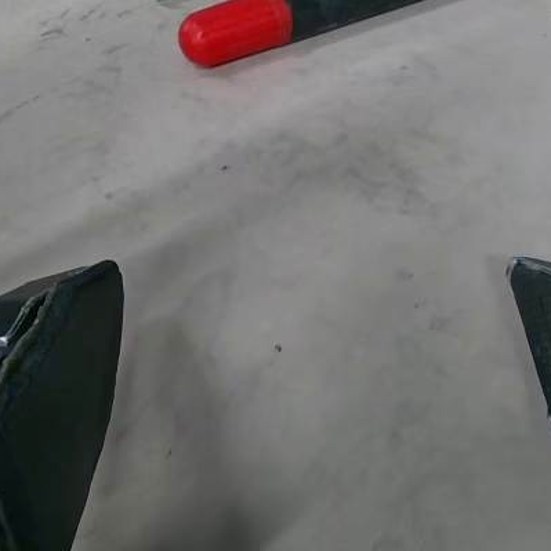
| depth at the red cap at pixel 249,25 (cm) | 15 |
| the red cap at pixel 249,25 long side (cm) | 3 |
